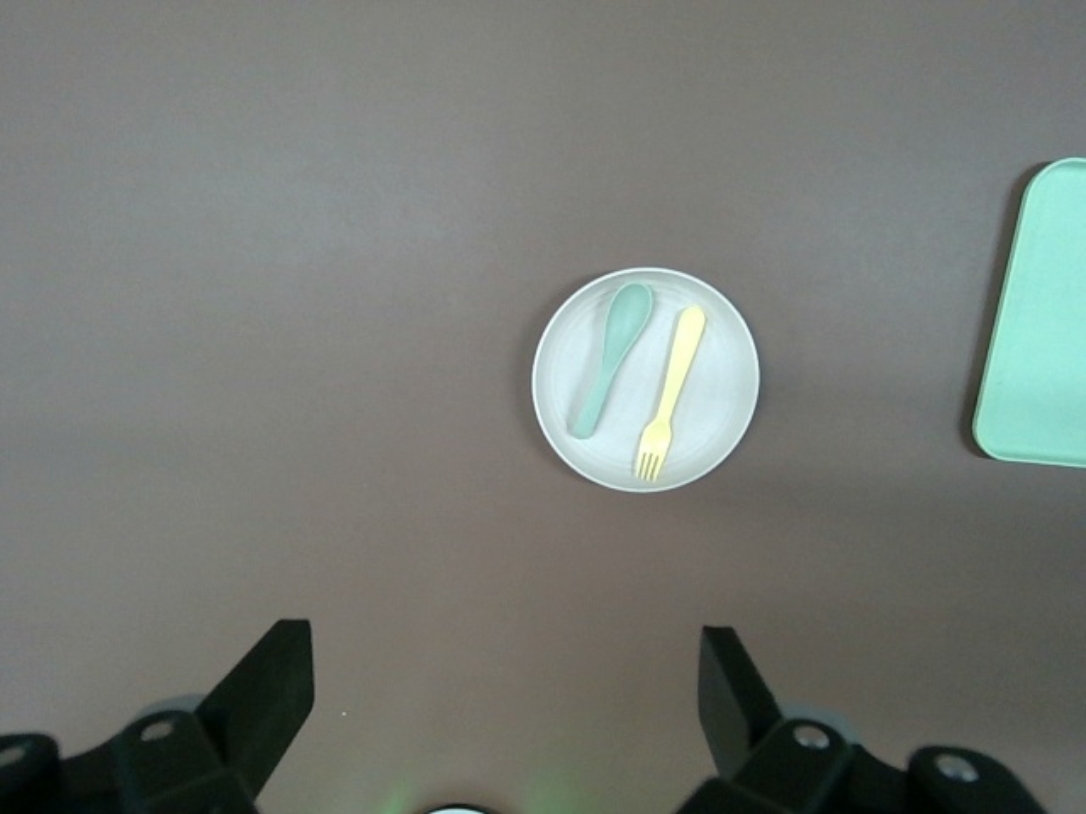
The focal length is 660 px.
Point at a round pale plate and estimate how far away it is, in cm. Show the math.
Position in the image: (727, 365)
Edge pixels: (531, 380), (759, 380)
Size in pixels = 759 - 531 = 228 px
Actual size: about 20.2 cm
Distance from the camera = focal length * actual size / size in pixels = 660 * 20.2 / 228 = 58.5 cm
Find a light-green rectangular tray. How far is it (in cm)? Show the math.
Position in the image: (1039, 323)
Edge pixels: (1028, 180), (1028, 462)
Size in pixels = 462 - 180 = 282 px
Actual size: about 25.1 cm
Distance from the camera = focal length * actual size / size in pixels = 660 * 25.1 / 282 = 58.7 cm
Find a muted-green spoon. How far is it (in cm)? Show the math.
Position in the image: (611, 356)
Edge pixels: (598, 419), (637, 284)
Size in pixels = sqrt((637 - 598)^2 + (419 - 284)^2) = 141 px
Actual size: about 12.6 cm
Distance from the camera = focal length * actual size / size in pixels = 660 * 12.6 / 141 = 59.0 cm
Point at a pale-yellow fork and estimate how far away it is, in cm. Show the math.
Position in the image: (669, 390)
Edge pixels: (644, 478), (695, 306)
Size in pixels = sqrt((695 - 644)^2 + (478 - 306)^2) = 179 px
Actual size: about 16.2 cm
Distance from the camera = focal length * actual size / size in pixels = 660 * 16.2 / 179 = 59.7 cm
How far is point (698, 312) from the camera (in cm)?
57.7
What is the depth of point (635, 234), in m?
0.577
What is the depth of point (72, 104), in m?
0.557
